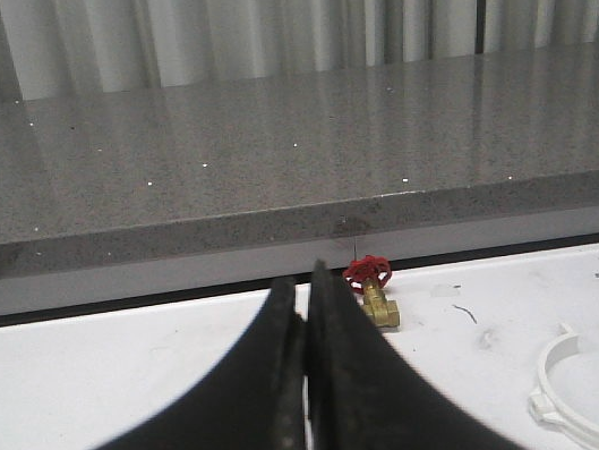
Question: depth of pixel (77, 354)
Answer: roughly 0.553 m

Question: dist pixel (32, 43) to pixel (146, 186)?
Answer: roughly 0.590 m

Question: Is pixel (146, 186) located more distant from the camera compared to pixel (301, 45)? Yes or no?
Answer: no

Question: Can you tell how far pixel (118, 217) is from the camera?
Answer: roughly 0.598 m

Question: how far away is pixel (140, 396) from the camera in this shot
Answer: roughly 0.496 m

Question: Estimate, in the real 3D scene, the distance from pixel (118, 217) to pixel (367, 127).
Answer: roughly 0.372 m

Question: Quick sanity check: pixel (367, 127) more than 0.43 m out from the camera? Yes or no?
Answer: yes

